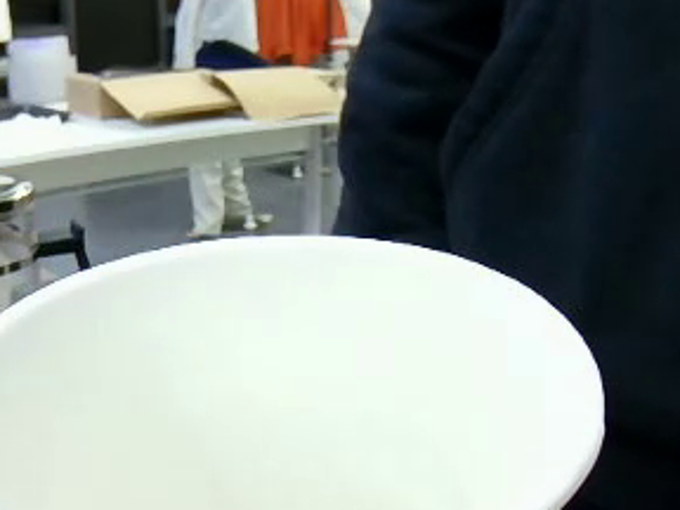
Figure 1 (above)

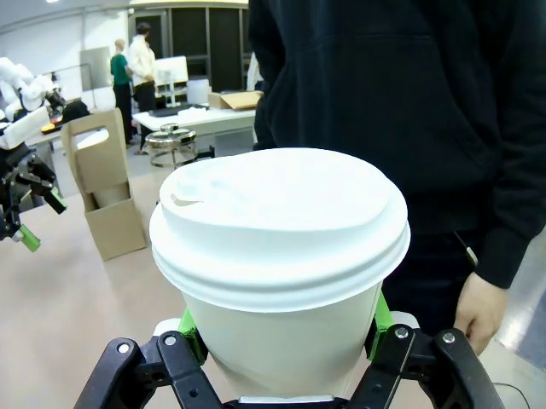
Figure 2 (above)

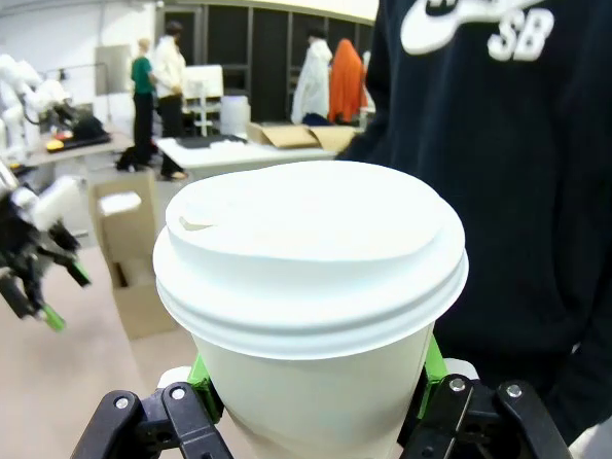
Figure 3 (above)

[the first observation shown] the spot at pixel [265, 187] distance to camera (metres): 4.96
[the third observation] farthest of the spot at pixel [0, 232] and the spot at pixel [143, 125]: spot at pixel [143, 125]
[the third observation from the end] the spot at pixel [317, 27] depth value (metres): 4.83
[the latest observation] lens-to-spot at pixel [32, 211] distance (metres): 0.32
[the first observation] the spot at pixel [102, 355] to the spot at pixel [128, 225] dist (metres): 4.21
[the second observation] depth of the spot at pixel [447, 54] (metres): 0.24
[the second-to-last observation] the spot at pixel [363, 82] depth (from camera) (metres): 0.28
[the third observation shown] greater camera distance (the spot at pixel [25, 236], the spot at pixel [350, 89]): spot at pixel [350, 89]
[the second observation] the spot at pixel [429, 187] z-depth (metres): 0.29
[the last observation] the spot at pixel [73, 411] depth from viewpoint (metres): 0.38
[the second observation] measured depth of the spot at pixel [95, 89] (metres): 5.11
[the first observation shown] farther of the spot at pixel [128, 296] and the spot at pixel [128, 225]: spot at pixel [128, 225]
